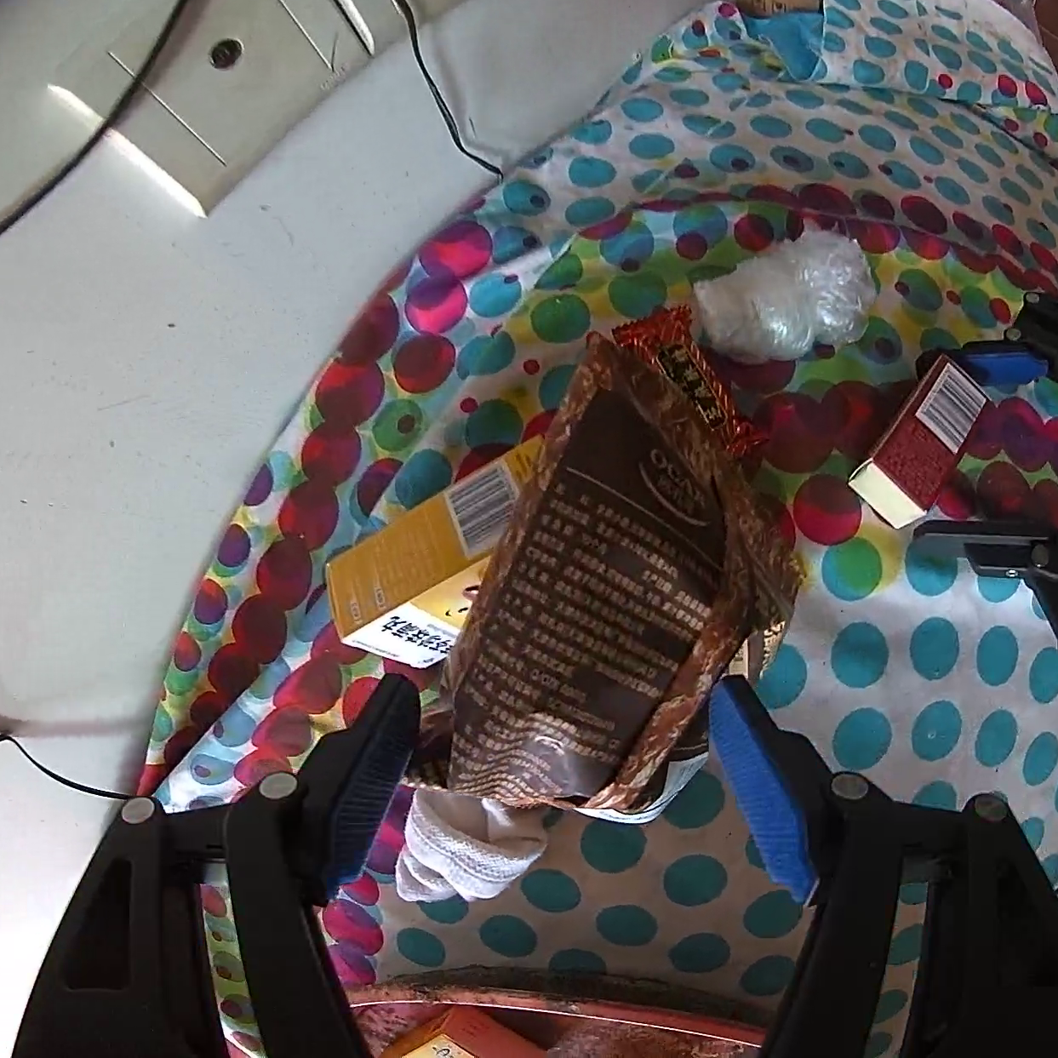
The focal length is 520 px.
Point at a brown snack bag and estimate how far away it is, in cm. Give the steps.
Pixel: (640, 560)
Endpoints: (496, 550), (734, 654)
Span in pixels = √((734 - 496)² + (654 - 550)²) = 260 px
True span ≈ 6.0 cm
Depth = focal length × true span / span in pixels = 520 × 6.0 / 260 = 12.0 cm
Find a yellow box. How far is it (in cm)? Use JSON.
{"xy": [403, 591], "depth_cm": 15.4}
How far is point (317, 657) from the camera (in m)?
0.198
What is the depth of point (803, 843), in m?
0.062
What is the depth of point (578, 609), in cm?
10.7
